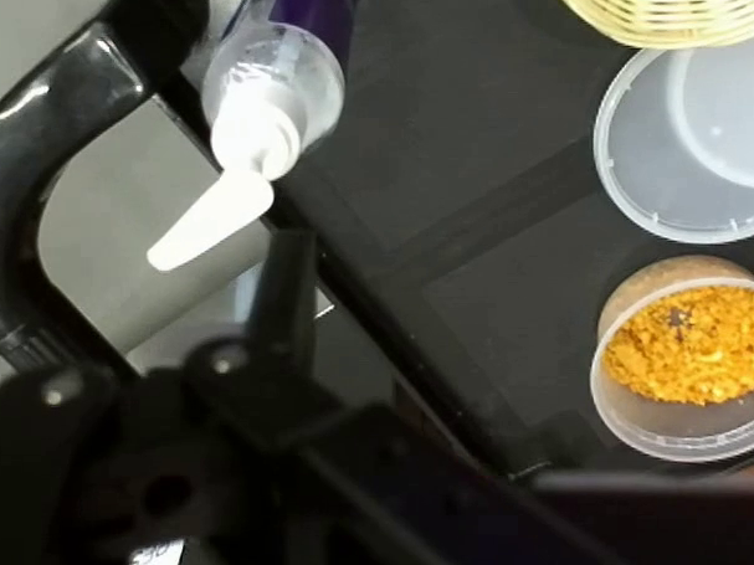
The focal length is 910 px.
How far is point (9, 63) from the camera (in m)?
1.310
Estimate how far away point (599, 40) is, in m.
0.443
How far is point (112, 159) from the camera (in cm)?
141.5
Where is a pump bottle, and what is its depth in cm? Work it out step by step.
Location: (281, 45)
Opposite edges: (199, 91), (332, 130)
Apparent size = sqrt((332 - 199)^2 + (130 - 91)^2) = 139 px
True size: about 4.5 cm
Depth = focal length * true size / apparent size = 910 * 4.5 / 139 = 29.5 cm
